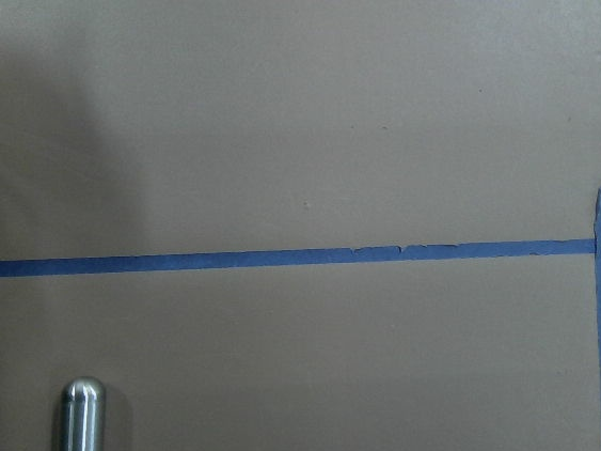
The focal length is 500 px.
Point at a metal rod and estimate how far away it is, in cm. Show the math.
Pixel: (81, 435)
Endpoints: (60, 444), (101, 446)
Apparent size = √((101 - 60)² + (446 - 444)²) = 41 px
Physical size ≈ 2.3 cm
Distance from the camera = focal length · physical size / apparent size = 500 · 2.3 / 41 = 28.0 cm
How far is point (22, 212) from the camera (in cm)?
30.5
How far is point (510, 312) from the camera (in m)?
0.327
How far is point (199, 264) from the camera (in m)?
0.313
